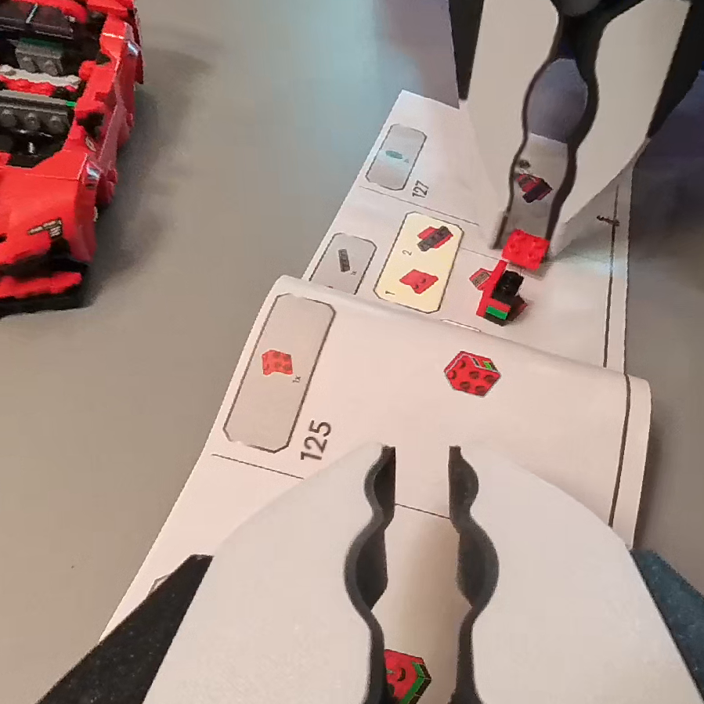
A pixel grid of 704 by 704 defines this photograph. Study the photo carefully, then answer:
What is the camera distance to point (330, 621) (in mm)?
78

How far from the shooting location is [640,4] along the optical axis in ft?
0.764

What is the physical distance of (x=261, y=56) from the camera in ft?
1.210

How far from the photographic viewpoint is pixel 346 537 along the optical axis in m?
0.095

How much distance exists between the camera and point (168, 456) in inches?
7.46

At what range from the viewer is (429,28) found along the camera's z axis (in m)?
0.428

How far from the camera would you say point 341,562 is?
0.292 feet

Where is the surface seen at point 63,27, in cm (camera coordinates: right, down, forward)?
(-10.6, -11.4, 28.8)

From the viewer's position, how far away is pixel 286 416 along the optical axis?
0.619ft

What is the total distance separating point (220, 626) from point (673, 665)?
2.27 inches

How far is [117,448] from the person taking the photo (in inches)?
7.47

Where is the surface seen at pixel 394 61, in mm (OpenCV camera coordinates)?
(27, -149, 389)

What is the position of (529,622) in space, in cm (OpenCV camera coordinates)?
(2.3, 3.6, 7.4)
